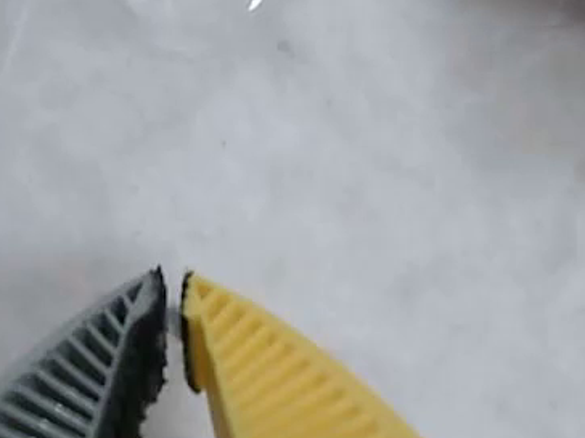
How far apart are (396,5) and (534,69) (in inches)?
1.31

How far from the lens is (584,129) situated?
162 millimetres

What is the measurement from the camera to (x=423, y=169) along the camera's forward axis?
0.16 meters

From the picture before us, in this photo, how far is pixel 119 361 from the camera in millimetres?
106

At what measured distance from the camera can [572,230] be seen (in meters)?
0.16

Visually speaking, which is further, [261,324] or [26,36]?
[26,36]

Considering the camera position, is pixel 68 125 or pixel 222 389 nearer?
pixel 222 389

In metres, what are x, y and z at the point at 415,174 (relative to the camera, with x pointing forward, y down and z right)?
(0.161, -0.010, 0.027)

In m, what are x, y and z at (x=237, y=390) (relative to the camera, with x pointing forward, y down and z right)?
(0.104, 0.024, -0.008)

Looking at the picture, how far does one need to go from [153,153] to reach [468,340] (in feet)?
0.26

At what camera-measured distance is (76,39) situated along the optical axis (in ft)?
0.55

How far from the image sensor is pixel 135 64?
16.6 cm

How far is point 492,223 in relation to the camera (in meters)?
0.16

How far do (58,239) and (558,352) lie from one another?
0.11m

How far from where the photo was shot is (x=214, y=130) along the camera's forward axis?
163 millimetres

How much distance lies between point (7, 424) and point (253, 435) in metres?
0.03

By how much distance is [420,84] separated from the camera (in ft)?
0.54

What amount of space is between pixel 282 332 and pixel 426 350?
0.05 m

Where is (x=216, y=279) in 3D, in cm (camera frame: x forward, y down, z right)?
(15.8, 1.3, -1.7)

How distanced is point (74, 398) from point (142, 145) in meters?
0.08
